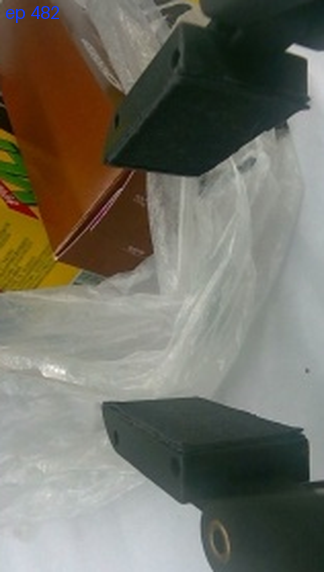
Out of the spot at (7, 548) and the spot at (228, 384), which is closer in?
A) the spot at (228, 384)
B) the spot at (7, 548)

A

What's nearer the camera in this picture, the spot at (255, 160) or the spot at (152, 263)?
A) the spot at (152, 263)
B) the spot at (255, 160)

B

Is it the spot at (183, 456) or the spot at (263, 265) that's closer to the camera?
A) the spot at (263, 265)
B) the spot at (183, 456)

B

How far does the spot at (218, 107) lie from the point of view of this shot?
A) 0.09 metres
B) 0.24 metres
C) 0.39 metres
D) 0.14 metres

A

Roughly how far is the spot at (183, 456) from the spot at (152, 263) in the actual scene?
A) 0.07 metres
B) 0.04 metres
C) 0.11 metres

C

